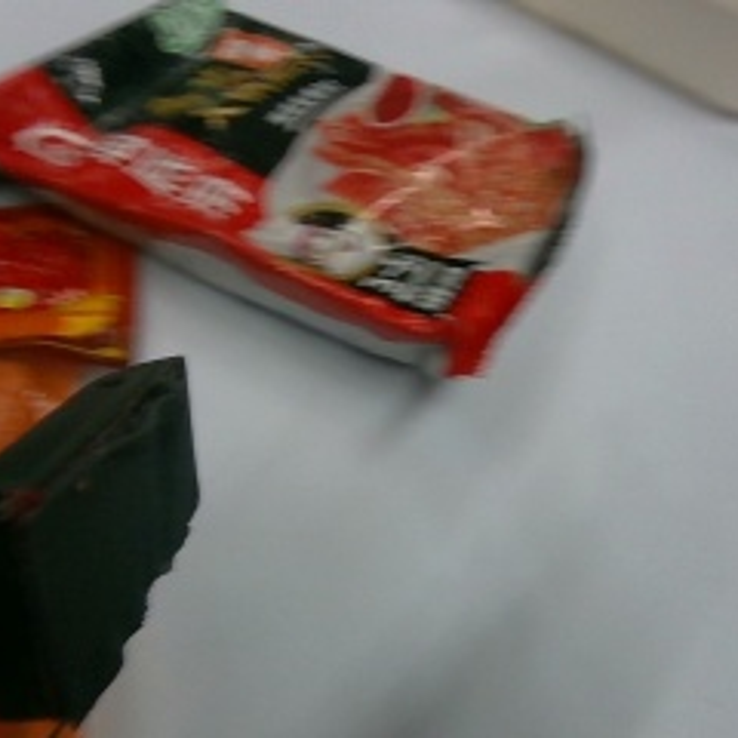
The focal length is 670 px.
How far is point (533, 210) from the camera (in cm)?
22.4
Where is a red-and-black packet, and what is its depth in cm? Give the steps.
Pixel: (281, 170)
Endpoints: (21, 71), (546, 266)
Size in pixels = √((546 - 21)² + (266 - 71)²) = 560 px
Real size ≈ 19.5 cm
Depth = focal length × real size / size in pixels = 670 × 19.5 / 560 = 23.3 cm
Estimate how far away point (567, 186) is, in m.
0.233
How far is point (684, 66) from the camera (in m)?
0.353
